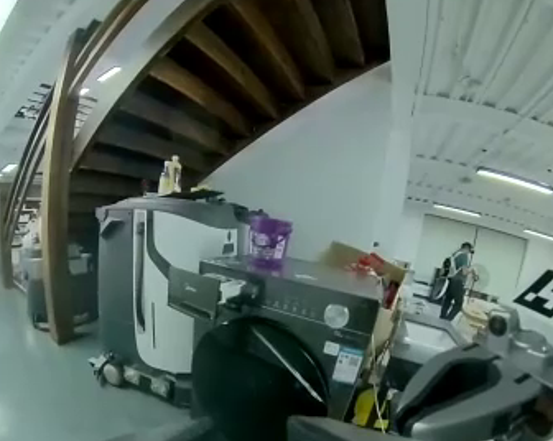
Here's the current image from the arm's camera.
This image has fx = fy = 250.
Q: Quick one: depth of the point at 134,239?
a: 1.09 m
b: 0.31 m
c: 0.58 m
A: a
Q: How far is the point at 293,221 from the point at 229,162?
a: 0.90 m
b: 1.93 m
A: a
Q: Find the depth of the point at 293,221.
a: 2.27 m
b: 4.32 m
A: a
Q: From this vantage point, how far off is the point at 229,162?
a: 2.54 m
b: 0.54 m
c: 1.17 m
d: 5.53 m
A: a
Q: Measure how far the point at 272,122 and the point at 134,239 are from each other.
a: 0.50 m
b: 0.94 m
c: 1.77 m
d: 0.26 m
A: c
